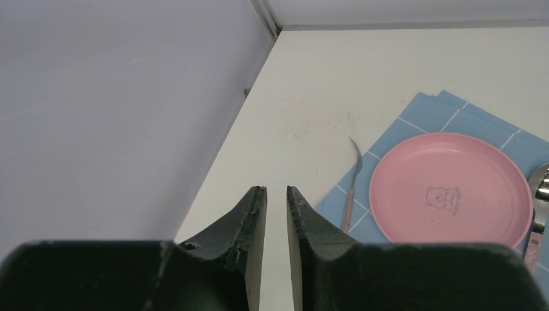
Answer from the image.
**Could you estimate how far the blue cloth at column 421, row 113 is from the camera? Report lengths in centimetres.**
Estimated at 50.5 centimetres.

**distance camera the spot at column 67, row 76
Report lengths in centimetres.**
Roughly 43.0 centimetres.

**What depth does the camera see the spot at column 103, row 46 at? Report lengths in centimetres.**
46.0 centimetres, roughly.

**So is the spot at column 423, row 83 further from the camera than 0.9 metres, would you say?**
no

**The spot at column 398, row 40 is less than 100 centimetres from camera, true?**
yes

